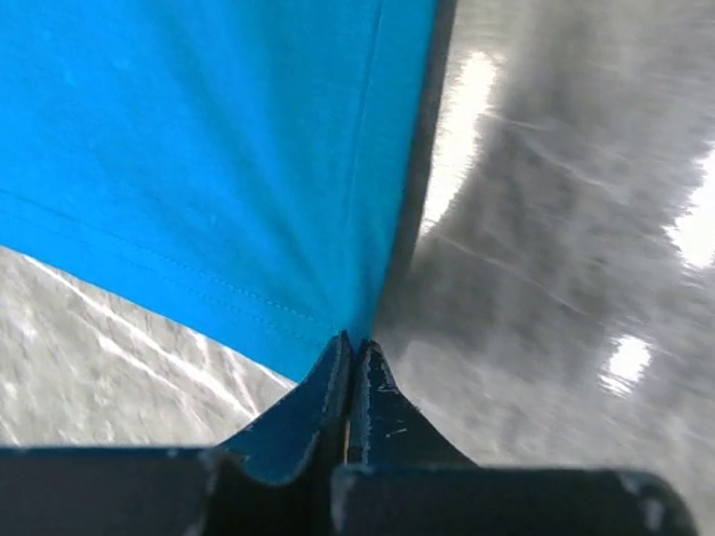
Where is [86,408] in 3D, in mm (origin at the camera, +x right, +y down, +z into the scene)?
(-104, 54, 225)

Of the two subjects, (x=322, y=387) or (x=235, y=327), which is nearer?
(x=322, y=387)

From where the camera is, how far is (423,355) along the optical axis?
0.528 ft

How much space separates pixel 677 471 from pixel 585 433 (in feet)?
0.082

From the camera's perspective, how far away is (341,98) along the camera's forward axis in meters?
0.141

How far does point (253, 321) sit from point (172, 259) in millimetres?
32

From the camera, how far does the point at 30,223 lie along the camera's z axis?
0.198 m

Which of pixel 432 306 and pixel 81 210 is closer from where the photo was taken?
pixel 432 306

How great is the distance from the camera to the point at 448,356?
6.22 inches

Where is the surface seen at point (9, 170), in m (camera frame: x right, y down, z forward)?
(-0.112, -0.031, 0.191)

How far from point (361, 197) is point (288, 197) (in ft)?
0.068

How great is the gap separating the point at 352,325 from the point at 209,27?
0.279ft

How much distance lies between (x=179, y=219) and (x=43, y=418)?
0.125 metres

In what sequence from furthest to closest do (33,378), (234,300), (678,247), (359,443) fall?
(33,378)
(234,300)
(678,247)
(359,443)

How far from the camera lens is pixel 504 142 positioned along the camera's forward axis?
0.434ft

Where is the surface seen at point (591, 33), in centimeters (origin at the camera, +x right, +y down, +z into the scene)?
(4.8, -4.9, 11.8)

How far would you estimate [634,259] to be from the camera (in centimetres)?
13.1

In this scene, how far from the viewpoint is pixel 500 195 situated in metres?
0.137

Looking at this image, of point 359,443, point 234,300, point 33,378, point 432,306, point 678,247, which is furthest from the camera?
point 33,378

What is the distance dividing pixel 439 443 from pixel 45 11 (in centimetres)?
15.7

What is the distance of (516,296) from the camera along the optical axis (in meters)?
0.144

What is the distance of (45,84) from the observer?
0.564 feet

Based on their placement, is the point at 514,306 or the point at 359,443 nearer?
the point at 359,443
